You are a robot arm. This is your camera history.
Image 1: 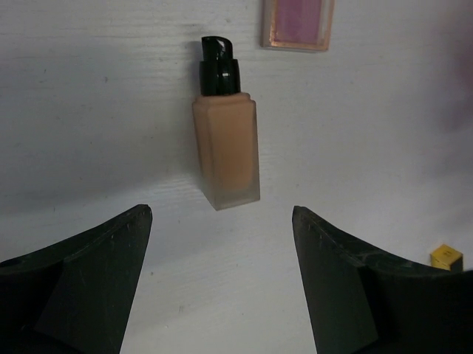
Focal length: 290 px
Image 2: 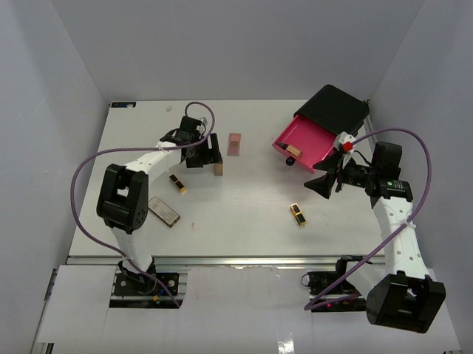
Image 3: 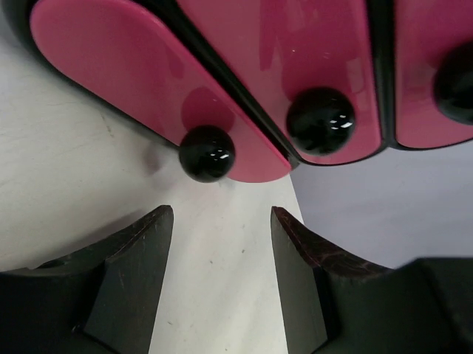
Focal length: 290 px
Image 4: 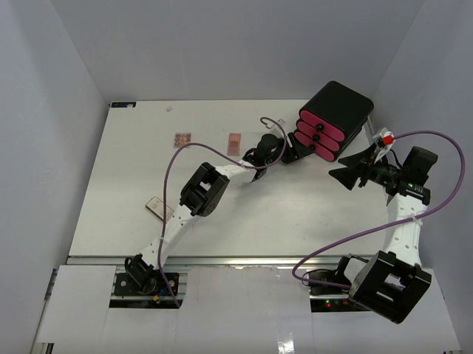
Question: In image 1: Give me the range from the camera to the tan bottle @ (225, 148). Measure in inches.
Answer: 6.7 inches

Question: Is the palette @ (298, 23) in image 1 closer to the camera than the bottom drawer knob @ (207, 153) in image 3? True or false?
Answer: false

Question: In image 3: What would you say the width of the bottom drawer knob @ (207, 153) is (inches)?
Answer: 1.1 inches

